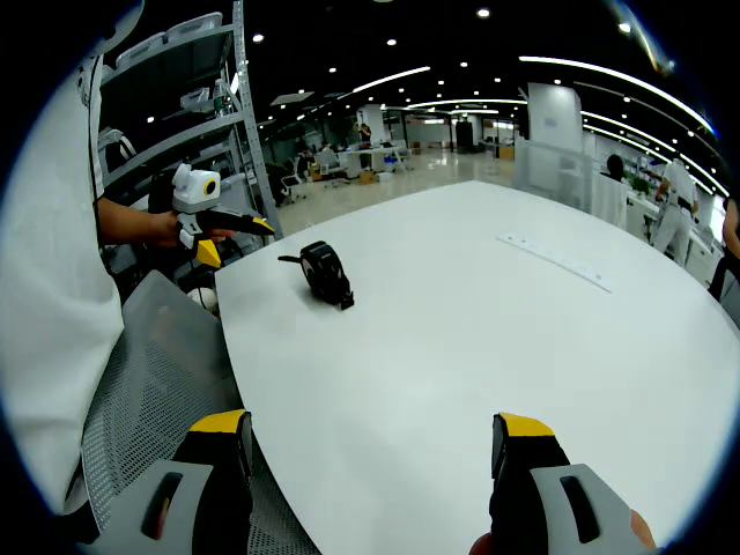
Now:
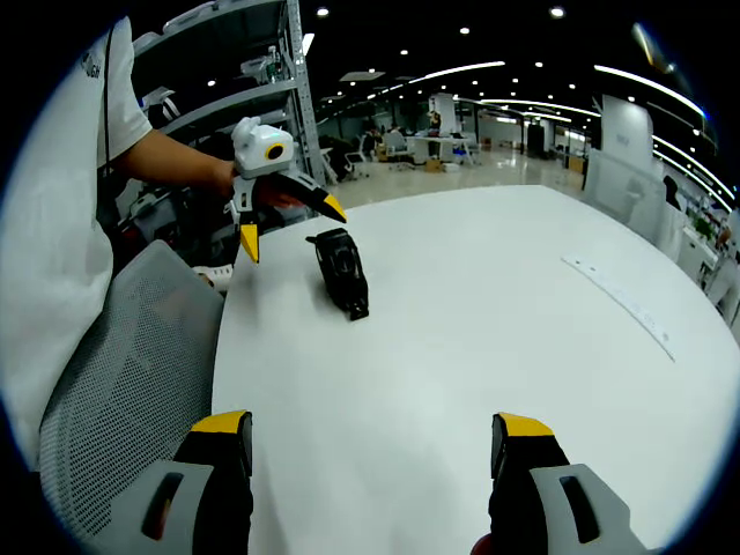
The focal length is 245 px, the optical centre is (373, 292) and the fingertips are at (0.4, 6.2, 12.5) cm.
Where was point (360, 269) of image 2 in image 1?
[341, 270]
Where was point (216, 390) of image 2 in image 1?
[244, 402]
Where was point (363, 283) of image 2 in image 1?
[345, 281]
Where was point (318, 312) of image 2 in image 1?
[313, 310]
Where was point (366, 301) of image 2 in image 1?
[350, 293]
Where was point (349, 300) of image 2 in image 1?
[338, 294]
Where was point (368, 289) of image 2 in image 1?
[349, 285]
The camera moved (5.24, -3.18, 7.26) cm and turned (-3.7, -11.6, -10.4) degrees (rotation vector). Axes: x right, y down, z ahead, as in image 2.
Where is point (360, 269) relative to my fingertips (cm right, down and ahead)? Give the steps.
Match in image 1: (341, 270)
Lens distortion: small
Corrected for the turn = (341, 270) rotated by (3.7, 11.6, 10.4) degrees = (396, 253)
Shift in x = 396 - 360 = 36 px
Pixels from centre = 396 - 373 = 23 px
Depth = (focal length × move right - pixels from centre × move ahead) / shift = (245 × 5.24 - 23 × 7.26) / 36 = (1283.8 - 166.98) / 36 = 1116.82 / 36 = 31.0 cm
Right of the camera = (x - centre x) × depth / focal length = (360 - 373) × 31.0 / 245 = -1.6 cm
Down from the camera = (y - centre y) × depth / focal length = (269 - 292) × 31.0 / 245 = -2.9 cm
From the fingertips = (right, down, depth) - fingertips = (-1.6, -2.9, 31.0) - (0.4, 6.2, 12.5) = (-2.0, -9.1, 18.5) cm
Between the fingers? no
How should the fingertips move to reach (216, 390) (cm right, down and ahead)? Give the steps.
Match in image 1: (244, 402)
Lens distortion: too large to triangulate
Depth by eye ≈ 22.2 cm
Right of the camera ≈ -17.9 cm
Down from the camera ≈ 11.2 cm
From the fingertips = (right, down, depth) - fingertips = (-17.9, 11.2, 22.2) - (0.4, 6.2, 12.5) = (-18.3, 5.0, 9.7) cm
Between the fingers? no
